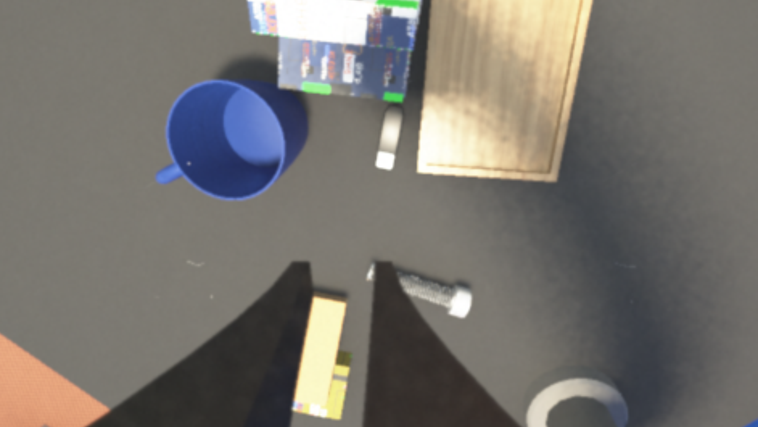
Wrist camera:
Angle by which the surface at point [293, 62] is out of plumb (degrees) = 90°
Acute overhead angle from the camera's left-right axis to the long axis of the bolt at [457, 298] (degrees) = 18°
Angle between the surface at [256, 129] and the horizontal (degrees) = 0°
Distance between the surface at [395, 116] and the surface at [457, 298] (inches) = 6.2 inches
